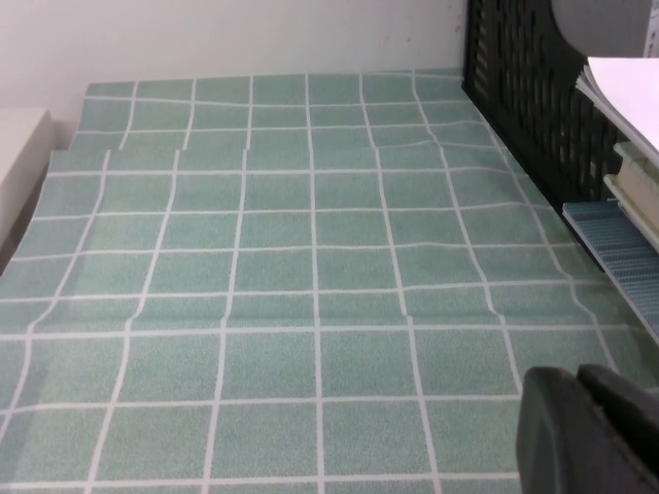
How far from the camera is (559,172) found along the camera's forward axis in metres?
0.419

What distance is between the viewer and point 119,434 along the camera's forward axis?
0.283m

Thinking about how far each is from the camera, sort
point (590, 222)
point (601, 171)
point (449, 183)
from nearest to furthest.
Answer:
point (590, 222), point (601, 171), point (449, 183)

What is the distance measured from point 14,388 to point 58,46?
0.348 m

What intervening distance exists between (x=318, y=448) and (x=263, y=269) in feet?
0.419

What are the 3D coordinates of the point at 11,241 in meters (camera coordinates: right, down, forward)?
(-0.233, -0.009, 0.460)

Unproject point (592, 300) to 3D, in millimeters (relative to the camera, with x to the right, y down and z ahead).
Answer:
(144, 26, 349)

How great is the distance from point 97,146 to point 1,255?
109 millimetres

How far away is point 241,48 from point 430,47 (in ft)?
0.566

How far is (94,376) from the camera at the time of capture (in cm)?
31.0

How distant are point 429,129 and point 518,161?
81 mm

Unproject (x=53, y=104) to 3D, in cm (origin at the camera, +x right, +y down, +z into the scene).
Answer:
(-25.2, -13.5, 57.1)

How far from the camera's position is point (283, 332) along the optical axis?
33.1 cm

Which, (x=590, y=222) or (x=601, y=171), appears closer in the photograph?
(x=590, y=222)

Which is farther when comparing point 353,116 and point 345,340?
point 353,116

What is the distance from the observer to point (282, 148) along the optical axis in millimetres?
486

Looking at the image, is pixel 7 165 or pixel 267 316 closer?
pixel 267 316

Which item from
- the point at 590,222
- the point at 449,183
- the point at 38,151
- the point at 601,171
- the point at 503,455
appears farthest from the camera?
the point at 38,151

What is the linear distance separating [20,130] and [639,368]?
1.588 ft

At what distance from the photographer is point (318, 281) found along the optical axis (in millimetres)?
365

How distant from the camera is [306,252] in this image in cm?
38.7

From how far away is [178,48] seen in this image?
0.554 meters

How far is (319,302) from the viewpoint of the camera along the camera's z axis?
1.150 ft
